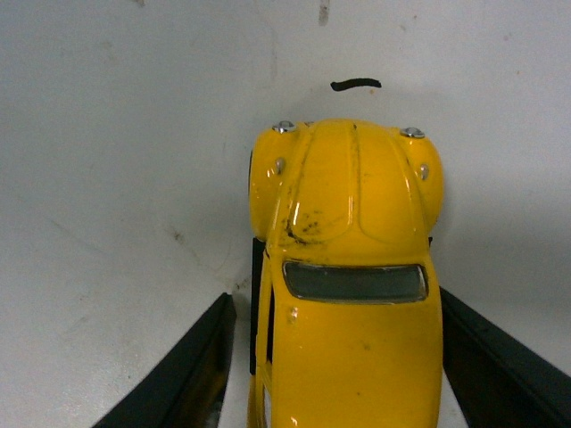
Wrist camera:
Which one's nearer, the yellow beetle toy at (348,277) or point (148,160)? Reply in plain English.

Between the yellow beetle toy at (348,277) and point (148,160), the one more in the foreground is the yellow beetle toy at (348,277).

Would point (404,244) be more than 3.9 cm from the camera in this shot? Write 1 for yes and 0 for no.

1

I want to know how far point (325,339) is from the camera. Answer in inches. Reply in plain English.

The estimated depth of point (325,339) from the camera is 2.8 in.

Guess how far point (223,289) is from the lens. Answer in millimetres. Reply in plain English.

Point (223,289) is at a depth of 106 mm.

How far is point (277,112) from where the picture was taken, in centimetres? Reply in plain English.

The depth of point (277,112) is 10.7 cm.

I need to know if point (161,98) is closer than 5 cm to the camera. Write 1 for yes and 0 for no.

0

